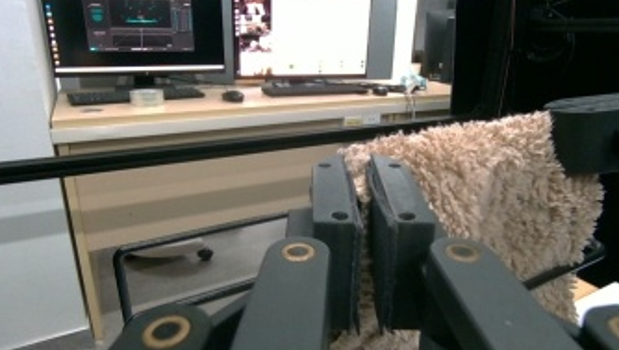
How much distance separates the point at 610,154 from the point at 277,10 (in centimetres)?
163.6

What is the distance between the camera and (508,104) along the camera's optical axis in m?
1.404

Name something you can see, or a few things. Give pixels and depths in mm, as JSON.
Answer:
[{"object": "towel", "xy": [479, 186], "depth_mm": 125}]

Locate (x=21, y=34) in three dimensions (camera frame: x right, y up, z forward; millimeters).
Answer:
(-710, 348, 988)

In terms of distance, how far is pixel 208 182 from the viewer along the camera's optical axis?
1380 mm

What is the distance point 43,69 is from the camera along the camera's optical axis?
3.691 ft

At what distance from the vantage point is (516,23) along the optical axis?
130.8 centimetres

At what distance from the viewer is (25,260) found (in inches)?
44.91

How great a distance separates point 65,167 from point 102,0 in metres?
0.833

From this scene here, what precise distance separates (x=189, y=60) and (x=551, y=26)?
1.304 m

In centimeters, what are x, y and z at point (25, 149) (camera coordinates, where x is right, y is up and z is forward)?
(-74.4, 6.8, 105.4)

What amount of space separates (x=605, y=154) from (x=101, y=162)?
926 millimetres

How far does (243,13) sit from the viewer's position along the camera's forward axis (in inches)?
61.89

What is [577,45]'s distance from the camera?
1292mm

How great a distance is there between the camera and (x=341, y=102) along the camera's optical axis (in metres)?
1.526

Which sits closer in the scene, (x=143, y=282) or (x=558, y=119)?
(x=558, y=119)

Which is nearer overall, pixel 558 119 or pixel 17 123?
pixel 558 119

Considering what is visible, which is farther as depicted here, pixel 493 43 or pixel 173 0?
pixel 173 0
